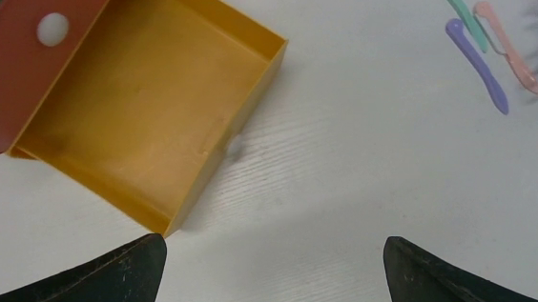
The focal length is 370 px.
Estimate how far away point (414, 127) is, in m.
0.35
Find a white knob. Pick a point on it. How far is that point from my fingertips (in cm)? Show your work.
Where the fingertips would meet: at (274, 242), depth ≈ 14.9 cm
White knob: at (53, 28), depth ≈ 22.6 cm
Forward = object depth - fingertip depth = 22.6 - 14.9 = 7.7 cm
Right of the fingertips ≈ -13.8 cm
Down from the fingertips ≈ -12.3 cm
Distance = √(forward² + right² + down²) = √(7.7² + (-13.8)² + (-12.3)²) = 20.0 cm
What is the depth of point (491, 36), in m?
0.36
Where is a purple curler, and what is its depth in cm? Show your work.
Location: (454, 28)
Edge pixels: (450, 21), (509, 109)
Span in the image = √((509 - 450)² + (109 - 21)²) = 106 px
True span ≈ 10.2 cm
Distance from the camera = focal length · true span / span in the image = 370 · 10.2 / 106 = 35.6 cm
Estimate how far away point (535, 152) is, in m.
0.36
